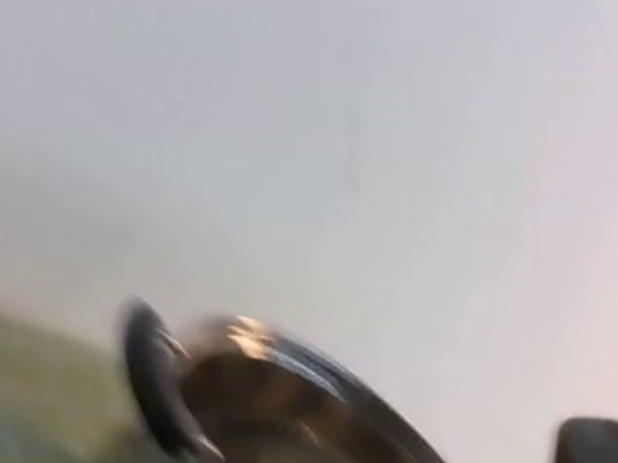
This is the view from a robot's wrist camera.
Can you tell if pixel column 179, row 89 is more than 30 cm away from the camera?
Yep.
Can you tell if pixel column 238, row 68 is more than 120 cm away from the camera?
Nope.
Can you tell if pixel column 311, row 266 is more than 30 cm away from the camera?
Yep.
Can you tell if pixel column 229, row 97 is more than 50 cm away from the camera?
Yep.
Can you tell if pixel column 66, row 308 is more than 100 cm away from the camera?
Nope.
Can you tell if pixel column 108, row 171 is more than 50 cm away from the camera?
Yep.
